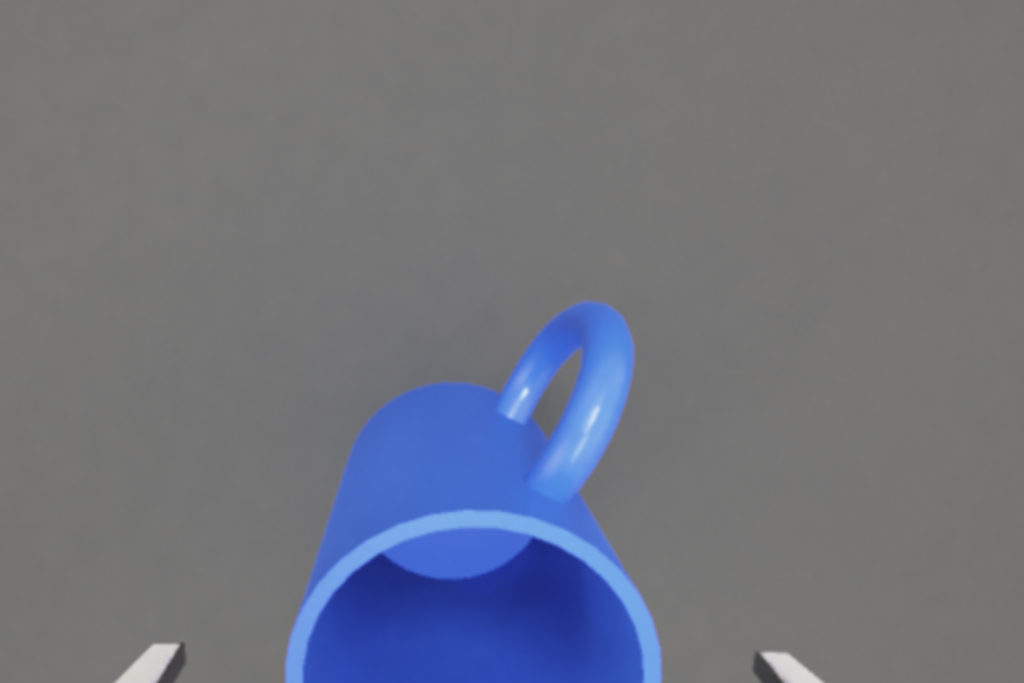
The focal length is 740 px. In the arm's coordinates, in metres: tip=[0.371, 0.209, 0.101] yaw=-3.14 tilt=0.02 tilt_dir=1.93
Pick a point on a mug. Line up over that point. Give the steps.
Mug: pixel (478, 621)
Where the gripper would land: (447, 472)
Error right in the image ≈ 0.009 m
Error up in the image ≈ -0.036 m
Image right, in the arm's axes = (cos(yaw), sin(yaw)) = (cos(-3.14), sin(-3.14)) = (-1.000, -0.002)
Image up, in the arm's axes = (-sin(yaw), cos(yaw)) = (0.002, -1.000)
Move = error right · image right + error up · image up = 0.009 · (-1.000, -0.002) + (-0.036) · (0.002, -1.000) = (-0.009, 0.036) m
New position = tip + move = (0.371, 0.209) + (-0.009, 0.036) = (0.362, 0.245) m
Distance to move = √((-0.009)² + 0.036²) = 0.037 m
Lined up to begin with (within 0.02 m)? 0.037 ≥ 0.02, so no
